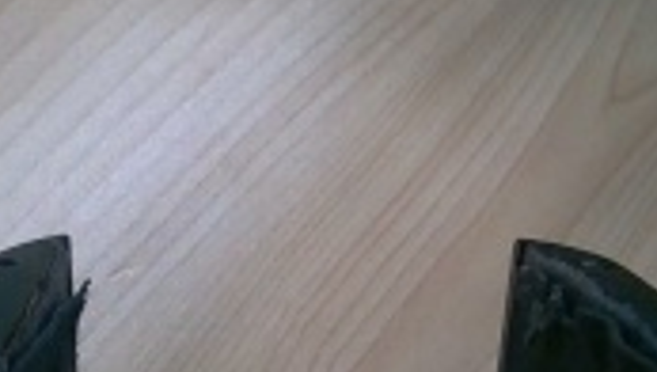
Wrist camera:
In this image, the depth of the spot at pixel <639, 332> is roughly eight centimetres.
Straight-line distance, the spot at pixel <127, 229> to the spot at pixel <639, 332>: eleven centimetres.
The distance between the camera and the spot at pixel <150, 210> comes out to seventeen centimetres.
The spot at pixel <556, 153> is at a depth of twenty-one centimetres.
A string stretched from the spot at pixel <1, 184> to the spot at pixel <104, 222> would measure two centimetres.
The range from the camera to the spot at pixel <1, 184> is sixteen centimetres.
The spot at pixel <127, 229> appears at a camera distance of sixteen centimetres.
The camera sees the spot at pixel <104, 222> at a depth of sixteen centimetres.
